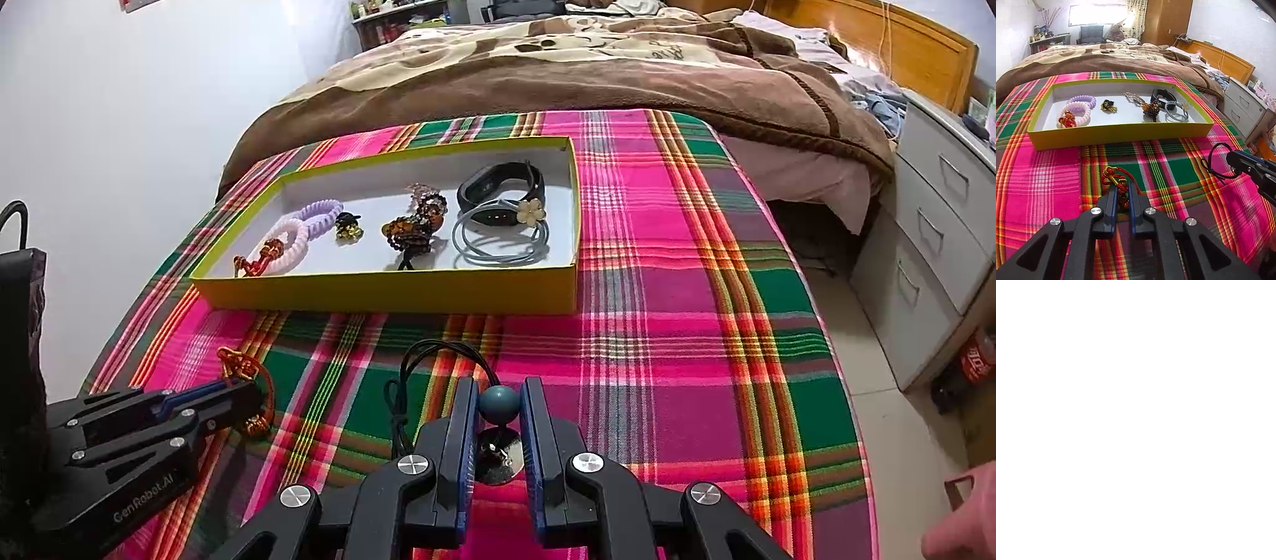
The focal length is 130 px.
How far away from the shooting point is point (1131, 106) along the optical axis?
23.8cm

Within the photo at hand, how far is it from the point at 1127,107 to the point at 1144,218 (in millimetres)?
194

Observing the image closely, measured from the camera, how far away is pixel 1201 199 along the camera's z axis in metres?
0.135

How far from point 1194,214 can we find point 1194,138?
0.128 m

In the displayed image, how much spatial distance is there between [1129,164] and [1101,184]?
0.040 m

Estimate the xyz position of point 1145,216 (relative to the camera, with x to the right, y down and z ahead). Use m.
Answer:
(0.007, 0.045, 0.070)

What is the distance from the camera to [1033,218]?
0.274 feet

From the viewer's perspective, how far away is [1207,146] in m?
0.205

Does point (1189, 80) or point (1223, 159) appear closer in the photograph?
point (1223, 159)

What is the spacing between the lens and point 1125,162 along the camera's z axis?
154mm

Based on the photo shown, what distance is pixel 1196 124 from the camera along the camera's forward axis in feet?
0.605

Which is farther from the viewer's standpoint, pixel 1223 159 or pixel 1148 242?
pixel 1223 159

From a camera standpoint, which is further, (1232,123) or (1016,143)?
(1232,123)

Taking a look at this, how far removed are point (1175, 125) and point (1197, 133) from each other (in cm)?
5.8

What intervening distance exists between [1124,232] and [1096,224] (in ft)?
0.172

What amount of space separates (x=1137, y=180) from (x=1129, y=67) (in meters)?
0.693

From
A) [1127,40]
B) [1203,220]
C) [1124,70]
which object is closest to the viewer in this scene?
[1203,220]

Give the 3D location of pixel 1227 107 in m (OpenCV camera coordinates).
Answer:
(0.748, -0.273, 0.866)

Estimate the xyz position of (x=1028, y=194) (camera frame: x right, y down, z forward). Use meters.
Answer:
(-0.116, 0.057, 0.099)

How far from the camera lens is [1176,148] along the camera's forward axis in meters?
0.185

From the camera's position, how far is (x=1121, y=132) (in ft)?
0.519

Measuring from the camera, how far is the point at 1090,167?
0.140 m

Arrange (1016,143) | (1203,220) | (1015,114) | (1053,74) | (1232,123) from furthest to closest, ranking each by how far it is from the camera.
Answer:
(1232,123) > (1053,74) > (1015,114) > (1016,143) > (1203,220)
